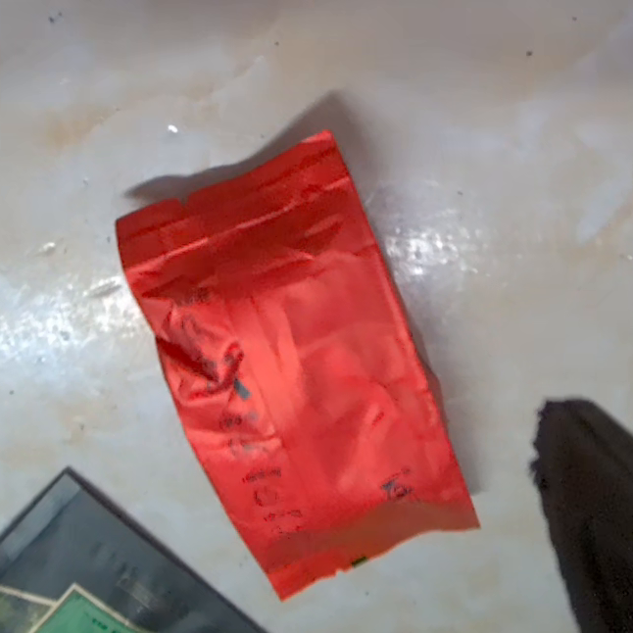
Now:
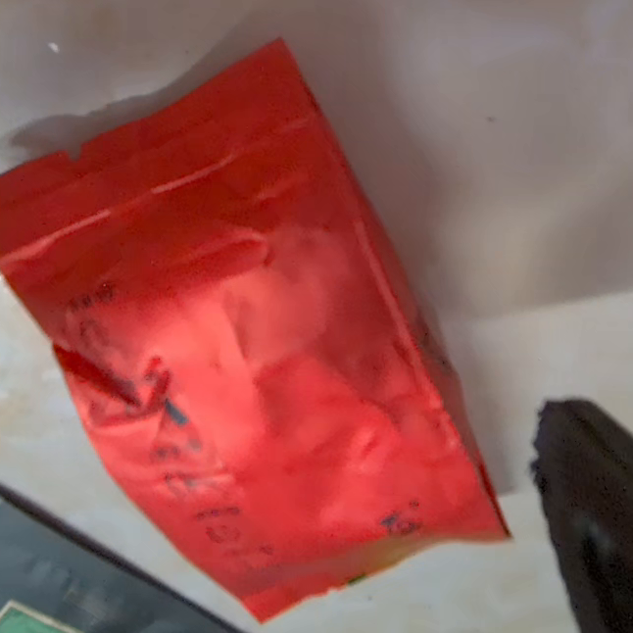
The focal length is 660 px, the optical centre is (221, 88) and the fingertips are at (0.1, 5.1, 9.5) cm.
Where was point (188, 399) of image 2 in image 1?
[253, 376]
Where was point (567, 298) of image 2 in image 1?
[513, 328]
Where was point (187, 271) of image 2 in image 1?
[260, 280]
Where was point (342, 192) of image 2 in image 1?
[364, 231]
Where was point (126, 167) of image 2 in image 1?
[220, 210]
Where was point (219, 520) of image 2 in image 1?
[264, 483]
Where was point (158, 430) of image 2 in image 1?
[227, 402]
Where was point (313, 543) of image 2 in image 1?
[331, 506]
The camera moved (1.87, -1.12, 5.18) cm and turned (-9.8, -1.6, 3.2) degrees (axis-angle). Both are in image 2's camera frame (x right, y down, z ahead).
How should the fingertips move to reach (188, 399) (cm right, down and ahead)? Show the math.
Same point in image 1: (253, 376)
Lens distortion: small
With the camera's turn undone = (253, 376) rotated by (9.8, 1.6, -3.2) degrees = (281, 248)
Disparity in y = 248 − 399 = -151 px
Pixels from centre = 248 − 88 = 160 px
Depth = (focal length × move down − pixels from centre × move ahead) / disparity = (660 × (-1.12) − 160 × 5.18) / (-151) = (-739.2 − 828.8) / (-151) = -1568 / (-151) = 10.4 cm
Right of the camera ≈ -0.5 cm
Down from the camera ≈ 4.6 cm
Offset = (right, down, depth) − fingertips = (-0.5, 4.6, 10.4) − (0.1, 5.1, 9.5) = (-0.6, -0.5, 0.9) cm
Would the fingertips close on that exact spot? maybe
